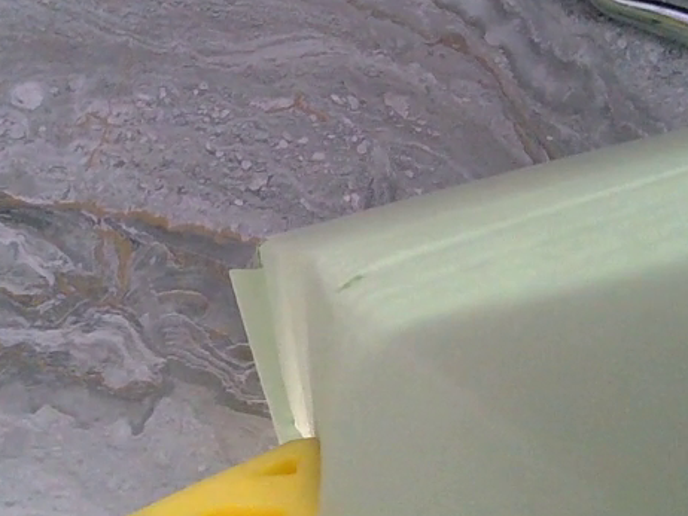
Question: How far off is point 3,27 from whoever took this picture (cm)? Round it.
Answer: ~19 cm

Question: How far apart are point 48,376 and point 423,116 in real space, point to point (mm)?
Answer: ~150 mm

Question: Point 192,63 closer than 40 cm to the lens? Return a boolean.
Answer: true

